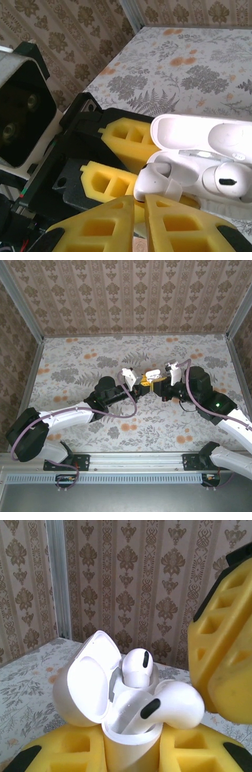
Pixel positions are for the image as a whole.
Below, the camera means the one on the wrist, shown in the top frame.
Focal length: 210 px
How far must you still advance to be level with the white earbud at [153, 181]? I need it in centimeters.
0.6 centimeters in the pointing direction.
